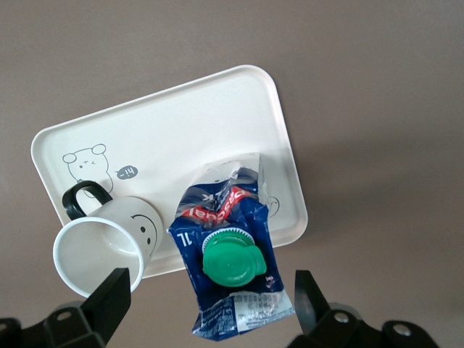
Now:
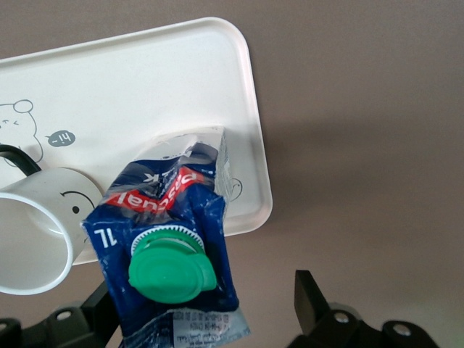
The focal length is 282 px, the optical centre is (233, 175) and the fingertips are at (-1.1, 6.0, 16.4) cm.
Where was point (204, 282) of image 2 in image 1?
[257, 267]
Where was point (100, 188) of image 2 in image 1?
[158, 212]
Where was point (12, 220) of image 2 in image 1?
[92, 241]
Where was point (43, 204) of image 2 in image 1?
[120, 224]
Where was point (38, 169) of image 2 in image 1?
[110, 198]
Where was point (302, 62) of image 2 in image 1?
[324, 92]
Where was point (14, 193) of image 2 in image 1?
[99, 217]
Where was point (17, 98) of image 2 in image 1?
[94, 143]
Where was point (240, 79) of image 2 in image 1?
[270, 112]
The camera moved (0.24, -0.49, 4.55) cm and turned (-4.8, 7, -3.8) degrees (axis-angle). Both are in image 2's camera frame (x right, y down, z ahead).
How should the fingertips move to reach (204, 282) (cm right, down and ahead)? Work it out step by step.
Same point in image 1: (257, 267)
Lens distortion: small
With the camera's turn undone = (257, 267) rotated by (4.8, -7, 3.8) degrees = (217, 242)
Shift in y = 242 − 282 = -40 px
Pixels from centre = 242 − 175 = 67 px
Depth = (focal length × move down − pixels from centre × move ahead) / shift = (282 × (-0.49) − 67 × 4.55) / (-40) = (-138.18 − 304.85) / (-40) = -443.03 / (-40) = 11.1 cm
Right of the camera = (x − centre x) × depth / focal length = (204 − 233) × 11.1 / 282 = -1.1 cm
Down from the camera = (y − centre y) × depth / focal length = (282 − 175) × 11.1 / 282 = 4.2 cm
From the fingertips = (right, down, depth) − fingertips = (-1.1, 4.2, 11.1) − (-1.1, 6.0, 16.4) = (0.0, -1.8, -5.3) cm
Would closing now pinch that exact spot? no
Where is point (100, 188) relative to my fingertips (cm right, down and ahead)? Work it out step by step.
Same point in image 1: (158, 212)
Lens distortion: small
With the camera's turn undone = (158, 212) rotated by (4.8, -7, 3.8) degrees = (119, 183)
Shift in x = 119 − 100 = 19 px
Pixels from centre = 119 − 233 = -114 px
Depth = (focal length × move right − pixels from centre × move ahead) / shift = (282 × 0.24 − (-114) × 4.55) / 19 = (67.68 − (-518.7)) / 19 = 586.38 / 19 = 30.9 cm
Right of the camera ≈ -14.8 cm
Down from the camera ≈ 1.5 cm
From the fingertips = (right, down, depth) − fingertips = (-14.8, 1.5, 30.9) − (-1.1, 6.0, 16.4) = (-13.7, -4.5, 14.5) cm
Would closing now pinch that exact spot? no
